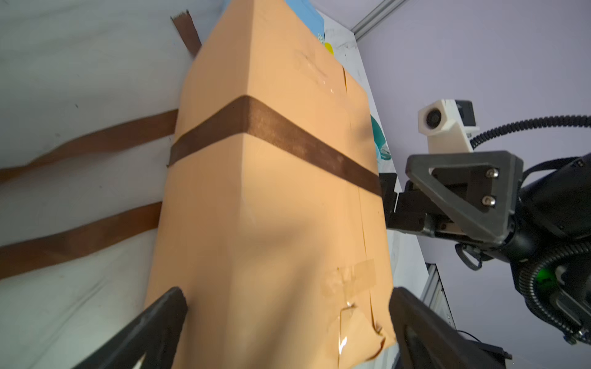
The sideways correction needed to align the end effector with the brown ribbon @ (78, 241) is 15.4cm left.
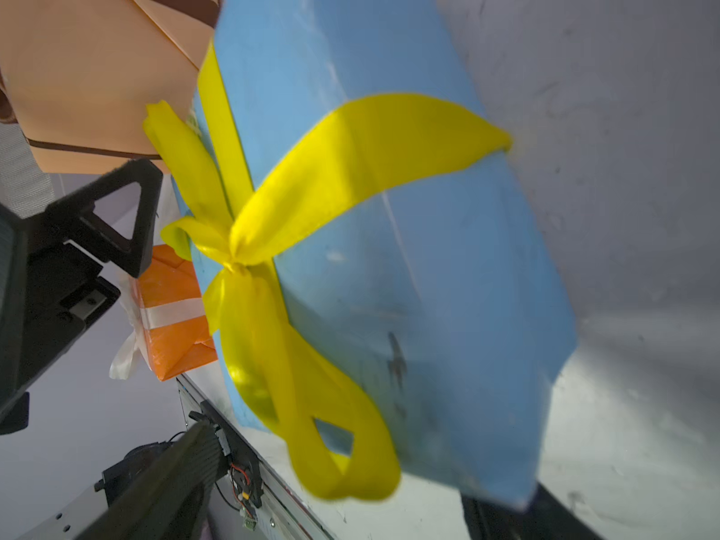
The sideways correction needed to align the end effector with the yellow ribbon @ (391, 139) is 1.2cm right.
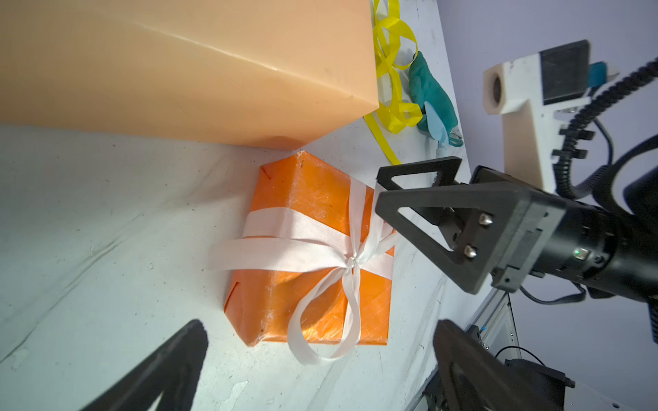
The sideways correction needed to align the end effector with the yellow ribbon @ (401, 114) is 13.1cm right.
